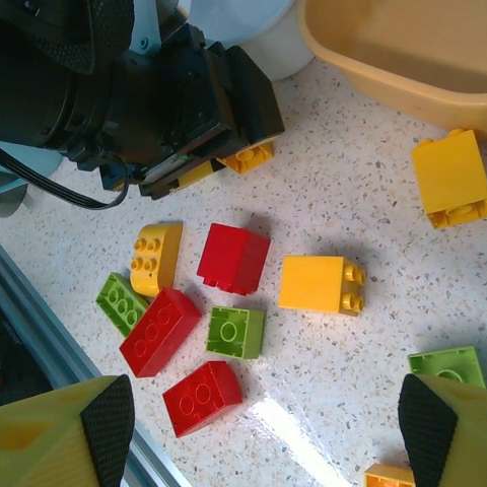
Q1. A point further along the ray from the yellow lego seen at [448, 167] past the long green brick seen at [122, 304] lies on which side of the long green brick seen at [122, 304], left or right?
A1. left

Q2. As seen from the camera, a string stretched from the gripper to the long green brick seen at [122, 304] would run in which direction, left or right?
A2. left

